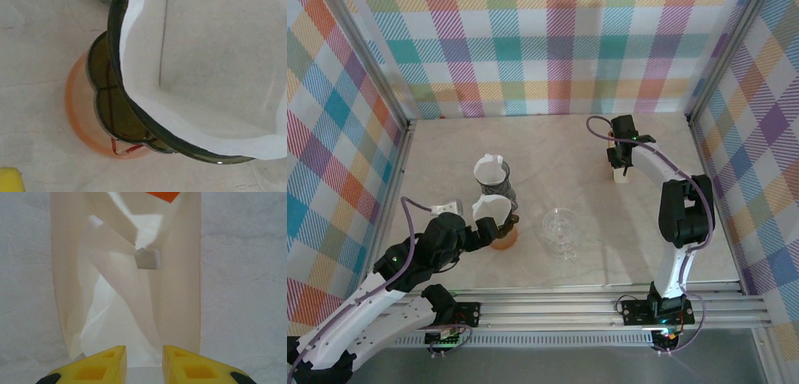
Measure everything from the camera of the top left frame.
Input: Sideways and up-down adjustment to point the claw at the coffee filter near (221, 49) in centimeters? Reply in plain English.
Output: 2.6 cm to the right and 0.1 cm up should do it.
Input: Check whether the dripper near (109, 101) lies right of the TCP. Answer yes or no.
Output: no
